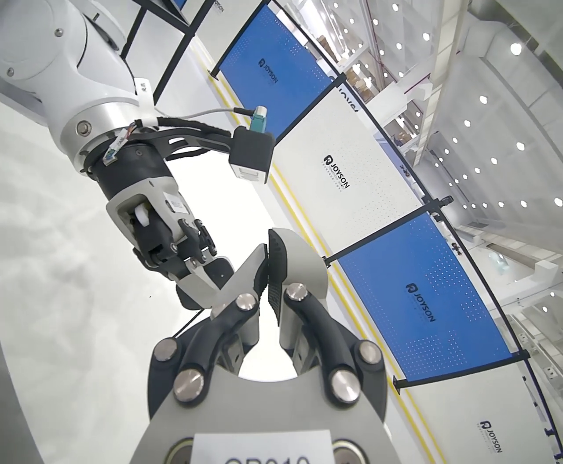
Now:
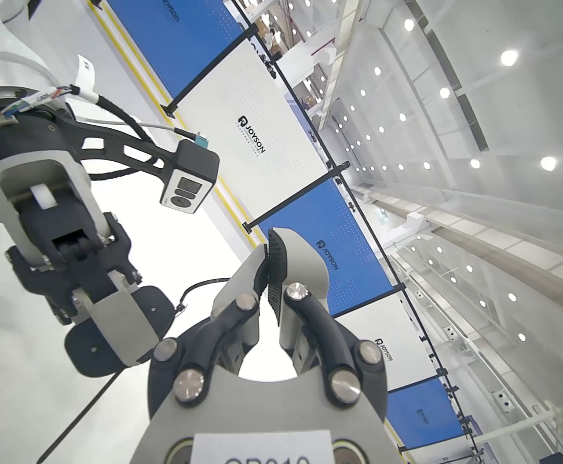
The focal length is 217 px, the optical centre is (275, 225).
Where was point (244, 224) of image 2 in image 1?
[323, 258]
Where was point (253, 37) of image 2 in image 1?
[342, 84]
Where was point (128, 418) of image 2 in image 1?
hidden
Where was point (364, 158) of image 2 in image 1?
[473, 193]
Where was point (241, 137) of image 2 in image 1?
[326, 174]
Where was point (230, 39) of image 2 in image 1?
[320, 90]
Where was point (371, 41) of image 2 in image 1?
[473, 70]
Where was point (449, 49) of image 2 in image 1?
out of view
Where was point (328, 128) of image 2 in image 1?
[426, 163]
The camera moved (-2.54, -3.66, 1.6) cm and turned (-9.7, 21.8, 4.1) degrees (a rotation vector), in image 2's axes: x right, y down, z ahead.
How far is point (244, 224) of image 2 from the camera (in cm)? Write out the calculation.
Match in image 1: (323, 258)
Lens distortion: small
Corrected for the turn = (323, 258) rotated by (9.7, -21.8, -4.1) degrees = (240, 220)
Parallax in x = 240 - 244 = -4 px, too small to triangulate
Depth ≈ 188.0 cm
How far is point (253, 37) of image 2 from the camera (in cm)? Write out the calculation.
Match in image 1: (342, 84)
Lens distortion: too large to triangulate
Depth ≈ 143.8 cm
